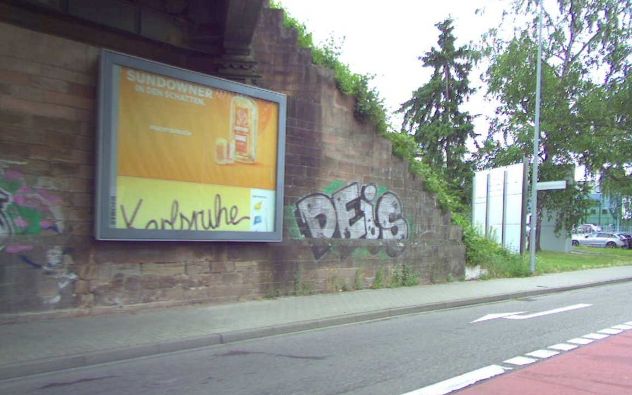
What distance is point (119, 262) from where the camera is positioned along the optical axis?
27.6ft

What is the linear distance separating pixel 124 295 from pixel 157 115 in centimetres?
287

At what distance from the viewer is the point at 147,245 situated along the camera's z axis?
28.9ft

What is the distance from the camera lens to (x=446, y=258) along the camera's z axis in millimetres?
15940

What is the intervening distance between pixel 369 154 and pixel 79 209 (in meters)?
7.43

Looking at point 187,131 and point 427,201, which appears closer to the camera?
point 187,131

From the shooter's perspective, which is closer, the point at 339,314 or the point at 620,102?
the point at 339,314

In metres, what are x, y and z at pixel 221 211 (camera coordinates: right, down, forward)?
(-1.71, 0.24, 9.76)

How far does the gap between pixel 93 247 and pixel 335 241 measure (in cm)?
583

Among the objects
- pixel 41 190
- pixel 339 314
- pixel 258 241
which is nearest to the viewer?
pixel 41 190

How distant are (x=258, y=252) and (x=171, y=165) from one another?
8.61ft

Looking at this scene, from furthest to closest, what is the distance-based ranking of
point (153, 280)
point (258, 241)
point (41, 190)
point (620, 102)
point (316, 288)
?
point (620, 102)
point (316, 288)
point (258, 241)
point (153, 280)
point (41, 190)

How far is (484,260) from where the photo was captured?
1770 centimetres

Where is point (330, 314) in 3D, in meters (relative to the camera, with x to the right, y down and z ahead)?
(0.23, 1.93, 9.44)

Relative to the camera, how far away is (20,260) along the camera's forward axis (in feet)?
23.8

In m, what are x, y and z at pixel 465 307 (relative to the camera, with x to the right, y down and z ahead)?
(3.06, 2.21, 11.74)

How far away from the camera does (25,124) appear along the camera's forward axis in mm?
7473

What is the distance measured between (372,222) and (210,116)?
5.41m

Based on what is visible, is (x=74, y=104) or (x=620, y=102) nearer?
(x=74, y=104)

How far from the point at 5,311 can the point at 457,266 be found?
1242cm

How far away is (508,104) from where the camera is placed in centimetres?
3779

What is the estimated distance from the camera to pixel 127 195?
27.5ft

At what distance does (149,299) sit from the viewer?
882 centimetres
